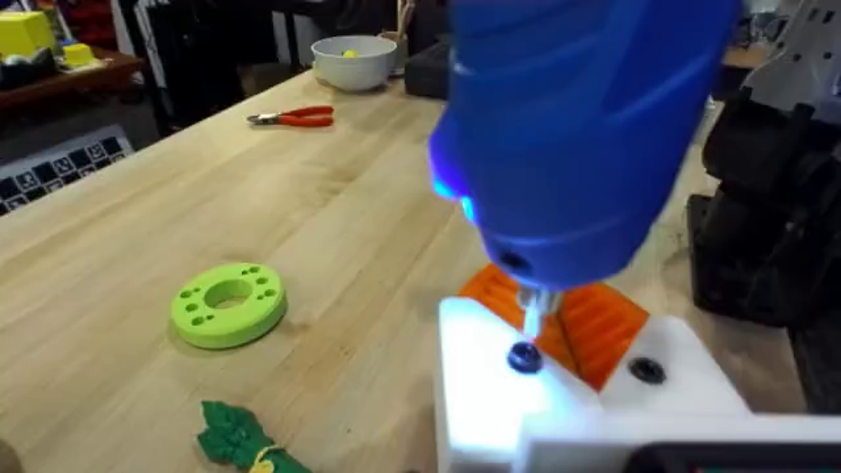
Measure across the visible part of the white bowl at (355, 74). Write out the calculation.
True size ≈ 13.8 cm
Edge pixels: (314, 63), (393, 63)
Size in pixels = 393 − 314 = 79 px
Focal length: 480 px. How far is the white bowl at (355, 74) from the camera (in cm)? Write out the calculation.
Depth = focal length × true size / size in pixels = 480 × 13.8 / 79 = 83.8 cm
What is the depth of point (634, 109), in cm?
7.2
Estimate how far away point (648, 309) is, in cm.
41.4
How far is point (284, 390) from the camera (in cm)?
34.3
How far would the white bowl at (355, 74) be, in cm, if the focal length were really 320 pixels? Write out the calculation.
Depth = focal length × true size / size in pixels = 320 × 13.8 / 79 = 55.9 cm
